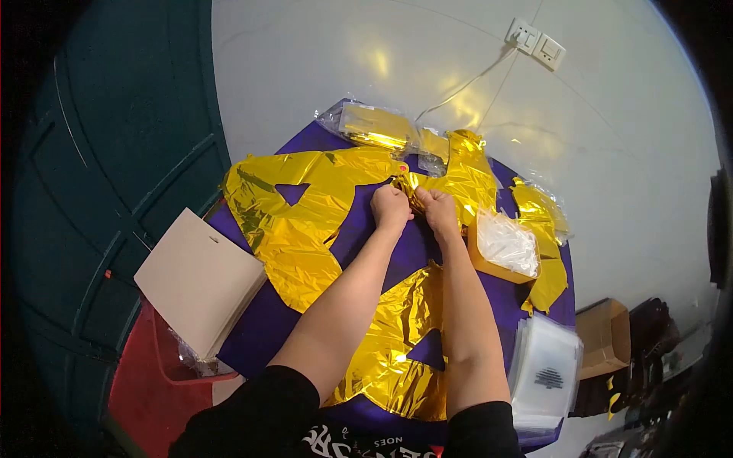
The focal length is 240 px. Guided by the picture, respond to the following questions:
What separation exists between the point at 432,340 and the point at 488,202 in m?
0.380

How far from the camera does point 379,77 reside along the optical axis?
66.2cm

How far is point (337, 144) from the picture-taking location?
0.568 meters

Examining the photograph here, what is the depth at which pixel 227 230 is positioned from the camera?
0.385 meters

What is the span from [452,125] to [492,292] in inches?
20.91

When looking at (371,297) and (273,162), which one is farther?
(273,162)

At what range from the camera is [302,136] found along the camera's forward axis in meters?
0.563

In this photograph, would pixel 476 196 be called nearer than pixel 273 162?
No

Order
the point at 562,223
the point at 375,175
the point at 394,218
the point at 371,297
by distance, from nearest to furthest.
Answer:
the point at 371,297 < the point at 394,218 < the point at 375,175 < the point at 562,223

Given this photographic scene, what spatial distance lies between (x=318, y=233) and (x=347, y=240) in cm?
5.6

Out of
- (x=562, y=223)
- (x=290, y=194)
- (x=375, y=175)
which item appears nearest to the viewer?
(x=290, y=194)

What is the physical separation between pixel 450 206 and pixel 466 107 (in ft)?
1.315

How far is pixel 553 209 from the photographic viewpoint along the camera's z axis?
604 mm

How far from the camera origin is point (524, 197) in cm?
61.0

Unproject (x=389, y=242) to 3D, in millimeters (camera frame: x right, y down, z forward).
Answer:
(31, 23, 375)

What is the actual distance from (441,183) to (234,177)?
1.569ft

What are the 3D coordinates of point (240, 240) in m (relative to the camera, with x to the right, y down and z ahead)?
(-0.234, 0.023, 0.373)

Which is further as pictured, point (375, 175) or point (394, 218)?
point (375, 175)

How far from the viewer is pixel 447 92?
1.922 feet

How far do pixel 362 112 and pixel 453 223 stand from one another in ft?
1.486

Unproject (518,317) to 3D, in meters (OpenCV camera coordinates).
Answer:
(0.322, 0.197, 0.409)

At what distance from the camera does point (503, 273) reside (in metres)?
0.402

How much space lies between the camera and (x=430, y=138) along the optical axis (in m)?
0.636
